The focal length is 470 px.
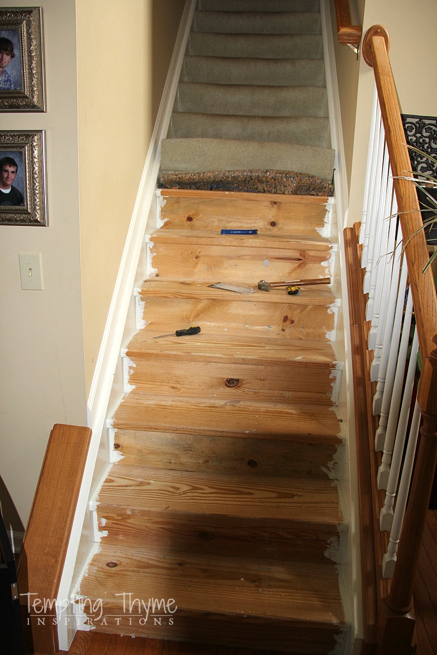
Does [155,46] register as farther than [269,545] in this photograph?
Yes

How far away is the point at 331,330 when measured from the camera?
2.03 m

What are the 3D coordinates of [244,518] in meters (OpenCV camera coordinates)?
(0.09, 0.62, 1.52)

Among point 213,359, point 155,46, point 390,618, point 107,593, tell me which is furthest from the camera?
point 155,46

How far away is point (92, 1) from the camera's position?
1388 mm

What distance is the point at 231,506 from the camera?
1.56 m

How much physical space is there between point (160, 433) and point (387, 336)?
0.85m

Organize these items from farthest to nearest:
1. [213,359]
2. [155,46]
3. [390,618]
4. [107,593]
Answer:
[155,46] > [213,359] > [107,593] > [390,618]

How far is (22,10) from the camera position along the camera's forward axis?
1250 millimetres

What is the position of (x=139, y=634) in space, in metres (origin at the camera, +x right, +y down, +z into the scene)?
(-0.25, 0.95, 1.46)

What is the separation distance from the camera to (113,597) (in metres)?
1.44

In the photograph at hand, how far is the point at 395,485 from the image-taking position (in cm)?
128

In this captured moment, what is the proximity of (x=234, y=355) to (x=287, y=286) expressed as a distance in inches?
18.9

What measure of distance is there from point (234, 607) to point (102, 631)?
43 cm

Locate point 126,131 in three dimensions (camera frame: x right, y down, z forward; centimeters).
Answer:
(-37, -78, 187)

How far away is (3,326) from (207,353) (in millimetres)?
731

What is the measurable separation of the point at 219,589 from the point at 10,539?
0.78m

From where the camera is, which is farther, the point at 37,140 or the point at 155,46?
the point at 155,46

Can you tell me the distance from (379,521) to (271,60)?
109 inches

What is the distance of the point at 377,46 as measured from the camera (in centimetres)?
166

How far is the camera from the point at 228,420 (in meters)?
1.71

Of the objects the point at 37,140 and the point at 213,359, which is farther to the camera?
the point at 213,359

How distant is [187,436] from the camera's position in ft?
5.57
